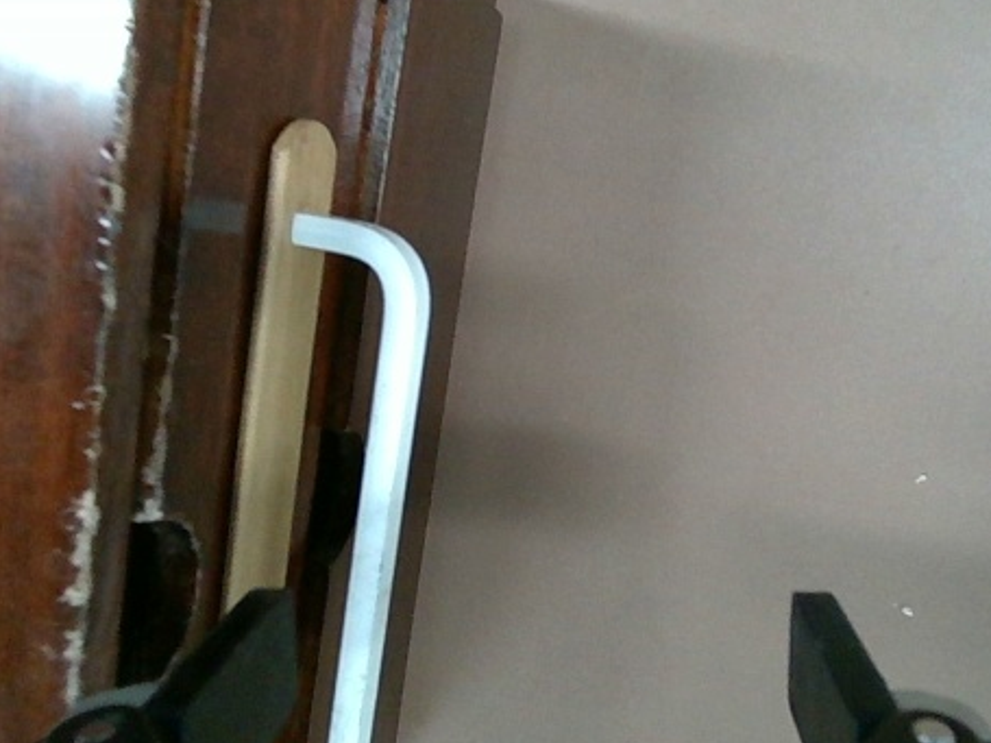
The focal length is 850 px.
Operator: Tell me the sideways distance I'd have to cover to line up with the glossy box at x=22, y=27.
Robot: 3.2 inches to the left
